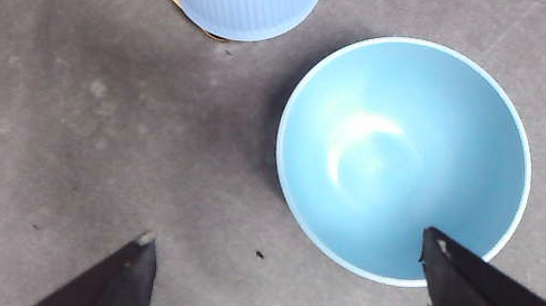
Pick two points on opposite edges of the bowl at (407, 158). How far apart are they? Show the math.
Physical size ≈ 12.3 cm
Edge pixels: (288, 204), (517, 115)
Apparent size = √((517 - 288)² + (204 - 115)²) = 246 px
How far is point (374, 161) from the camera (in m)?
0.300
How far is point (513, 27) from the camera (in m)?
0.331
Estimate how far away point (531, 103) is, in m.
0.317
